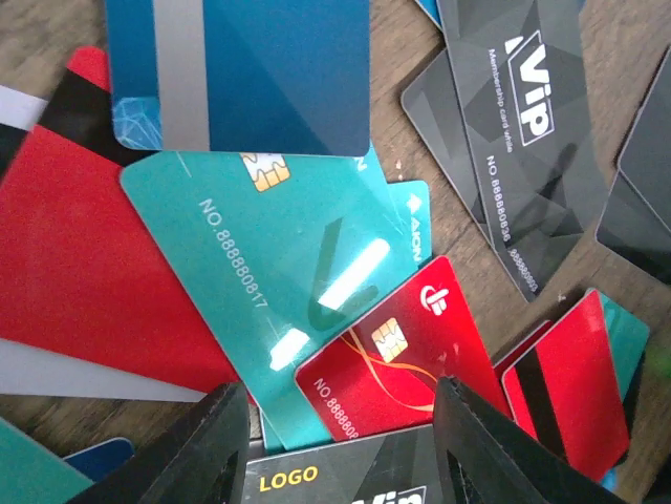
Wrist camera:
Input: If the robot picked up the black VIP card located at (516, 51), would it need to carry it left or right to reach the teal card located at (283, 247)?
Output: left
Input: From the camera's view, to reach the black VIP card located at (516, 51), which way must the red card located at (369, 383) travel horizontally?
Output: right
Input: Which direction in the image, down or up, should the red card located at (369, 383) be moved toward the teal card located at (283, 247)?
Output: up
